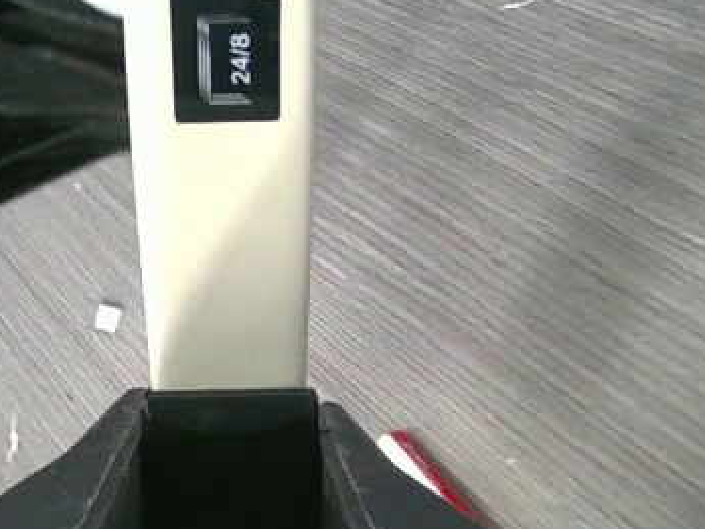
* **additional distance point 47,315 beyond point 533,475 (m):** 0.129
* **additional distance point 108,173 beyond point 477,173 (m):** 0.096
* **additional distance point 357,412 beyond point 697,252 (m):** 0.042
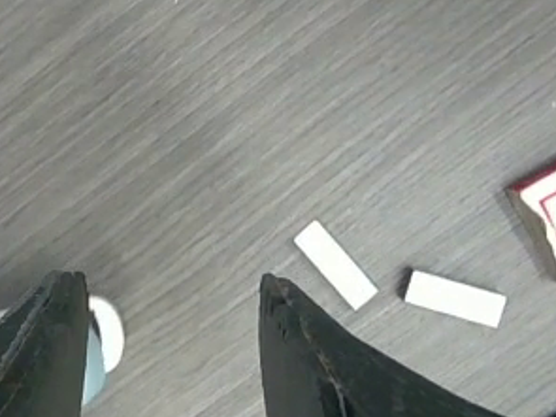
* **additional distance point 323,129 beyond point 42,314 (m):** 0.169
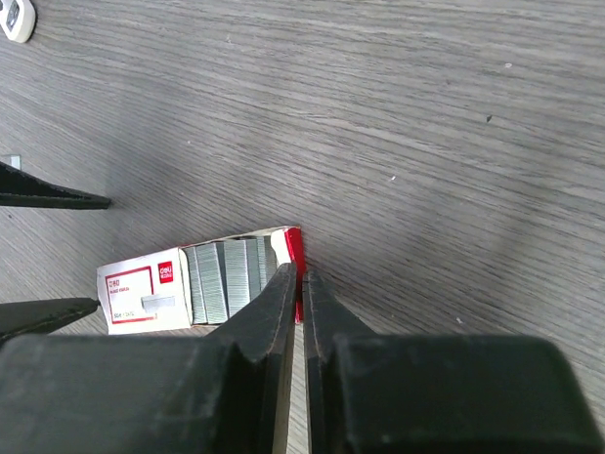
* **additional distance point 52,129 beyond point 585,112 (m):** 0.152
